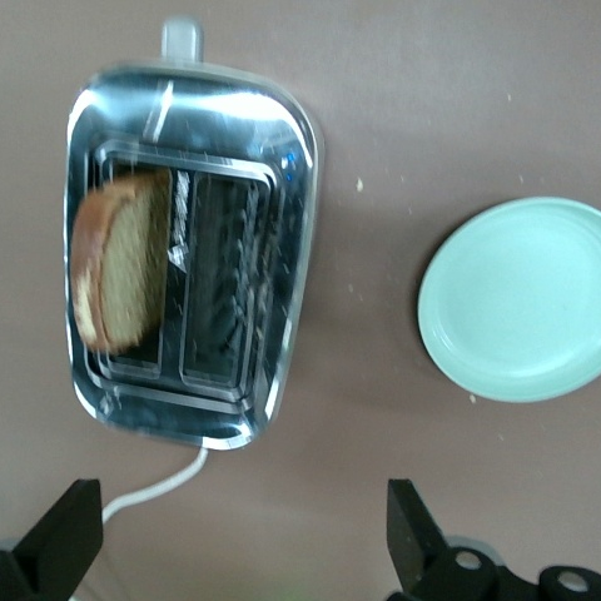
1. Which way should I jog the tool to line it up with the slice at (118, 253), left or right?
left
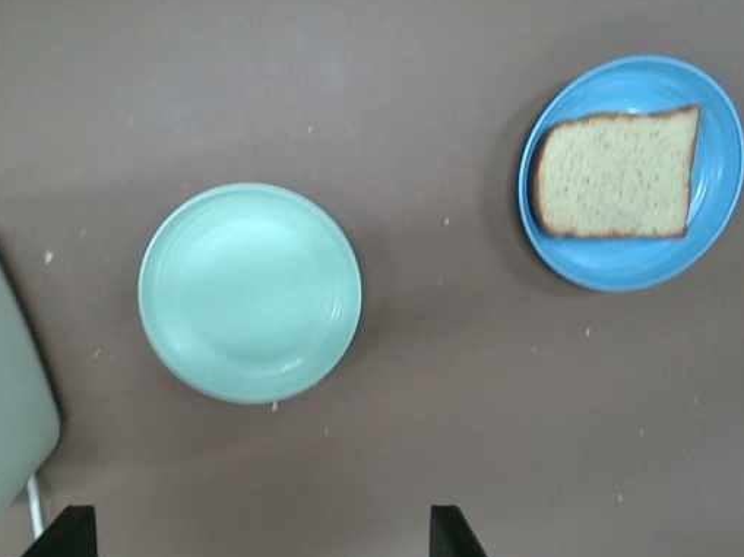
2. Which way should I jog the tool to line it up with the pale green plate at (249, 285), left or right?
left
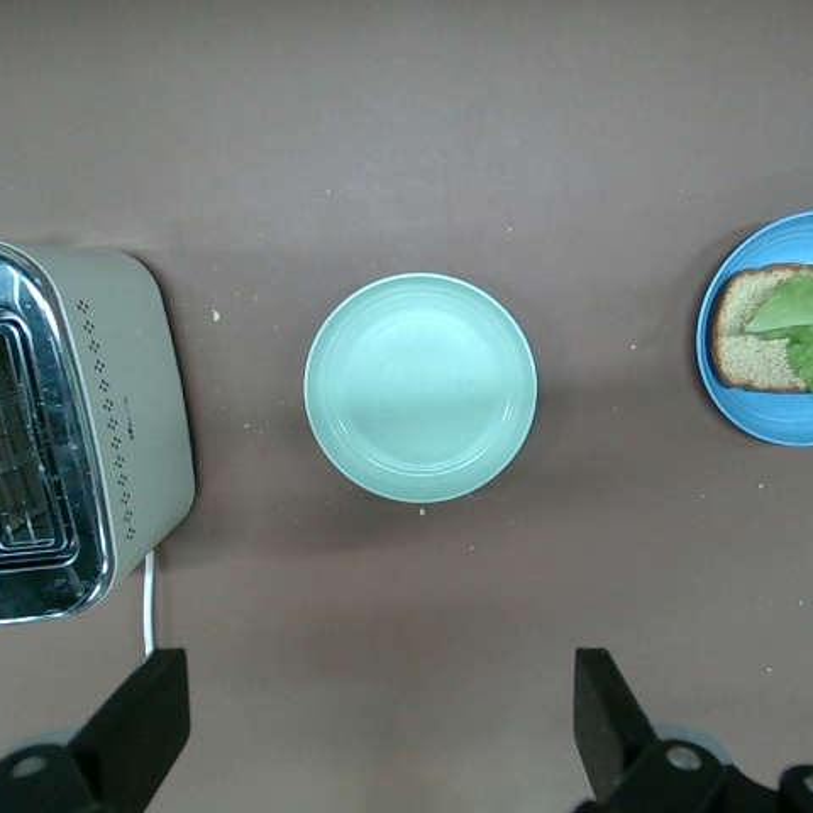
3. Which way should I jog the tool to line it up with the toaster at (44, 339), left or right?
left
